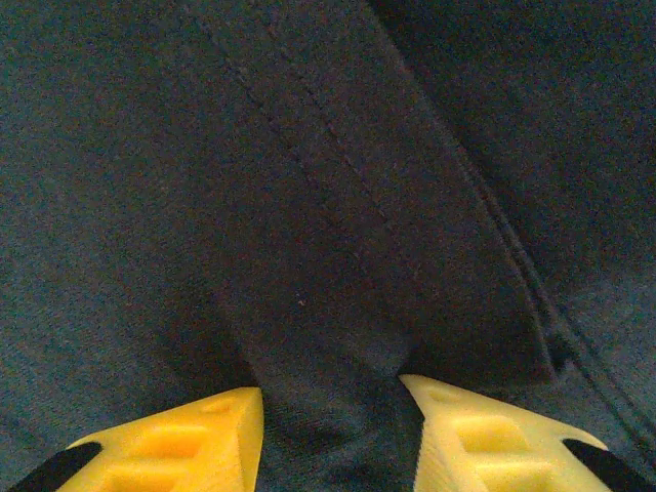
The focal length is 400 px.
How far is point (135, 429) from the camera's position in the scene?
7.7cm

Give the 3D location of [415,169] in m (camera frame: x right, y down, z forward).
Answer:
(0.021, -0.018, 0.092)

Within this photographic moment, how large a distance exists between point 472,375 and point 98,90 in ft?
0.374

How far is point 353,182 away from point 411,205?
1.5 cm

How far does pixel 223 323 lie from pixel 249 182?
37mm

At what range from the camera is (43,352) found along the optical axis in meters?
0.107

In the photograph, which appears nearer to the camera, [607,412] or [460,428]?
[460,428]

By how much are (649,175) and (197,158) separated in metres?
0.103

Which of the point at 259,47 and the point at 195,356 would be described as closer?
the point at 259,47

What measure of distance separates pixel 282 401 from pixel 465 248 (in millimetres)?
60

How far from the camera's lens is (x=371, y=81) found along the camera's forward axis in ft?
0.287

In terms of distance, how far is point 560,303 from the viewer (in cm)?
10.0

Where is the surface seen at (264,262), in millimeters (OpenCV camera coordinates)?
(-14, 4, 98)

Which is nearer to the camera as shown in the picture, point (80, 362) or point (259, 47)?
point (259, 47)

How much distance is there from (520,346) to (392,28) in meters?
0.081

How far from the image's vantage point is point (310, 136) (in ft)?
0.297

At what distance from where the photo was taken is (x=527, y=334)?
100mm

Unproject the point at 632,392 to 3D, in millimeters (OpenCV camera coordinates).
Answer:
(81, 38, 105)

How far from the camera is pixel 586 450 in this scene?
67mm

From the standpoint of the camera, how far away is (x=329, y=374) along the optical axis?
10.3 cm

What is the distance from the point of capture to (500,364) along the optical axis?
0.103 meters
